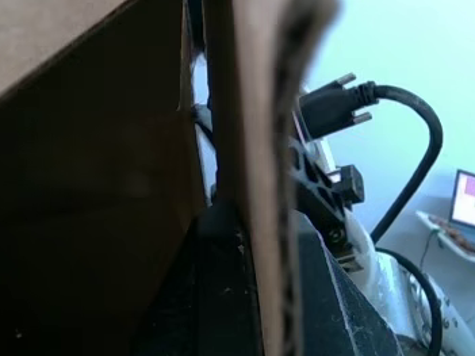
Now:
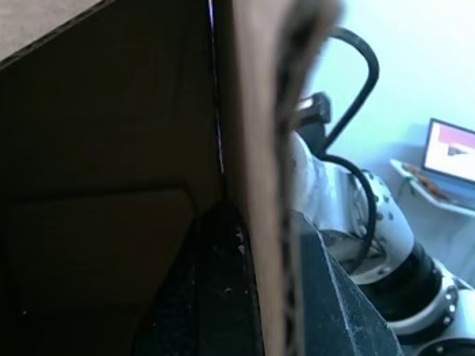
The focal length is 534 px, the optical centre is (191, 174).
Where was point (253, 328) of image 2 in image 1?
on the gripper
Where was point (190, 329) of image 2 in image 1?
on the gripper
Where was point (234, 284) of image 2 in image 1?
on the gripper
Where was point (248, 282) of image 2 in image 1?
on the gripper
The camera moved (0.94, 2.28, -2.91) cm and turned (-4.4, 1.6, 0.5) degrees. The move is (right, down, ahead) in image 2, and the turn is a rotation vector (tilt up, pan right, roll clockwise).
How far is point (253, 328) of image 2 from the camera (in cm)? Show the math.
Same point in image 1: it moves with the camera, so can't triangulate
Estimated depth ≈ 6.6 cm
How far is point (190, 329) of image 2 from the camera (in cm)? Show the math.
Same point in image 1: it moves with the camera, so can't triangulate
Estimated depth ≈ 6.6 cm
